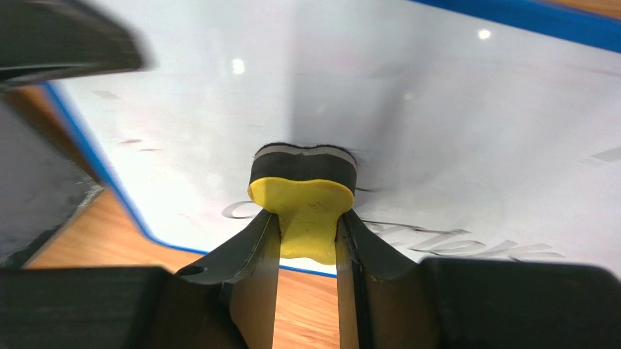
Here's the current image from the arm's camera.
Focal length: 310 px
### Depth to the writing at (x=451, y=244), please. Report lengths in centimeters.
about 17.1 cm

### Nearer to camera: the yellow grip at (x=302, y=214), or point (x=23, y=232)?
the yellow grip at (x=302, y=214)

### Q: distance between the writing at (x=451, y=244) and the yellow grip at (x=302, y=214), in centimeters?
about 9.7 cm

